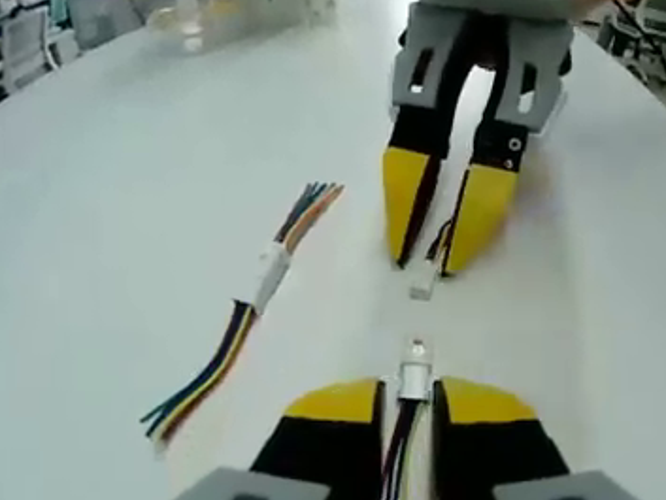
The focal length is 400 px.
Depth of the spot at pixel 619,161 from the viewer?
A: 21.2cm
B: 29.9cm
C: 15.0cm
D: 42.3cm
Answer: A
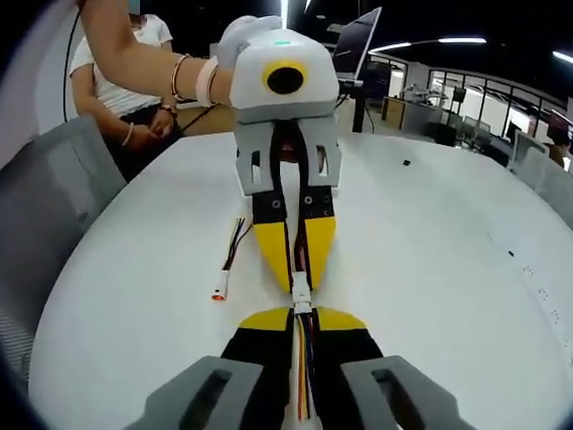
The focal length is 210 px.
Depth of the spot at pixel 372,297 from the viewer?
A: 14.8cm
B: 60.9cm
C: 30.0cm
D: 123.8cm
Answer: A
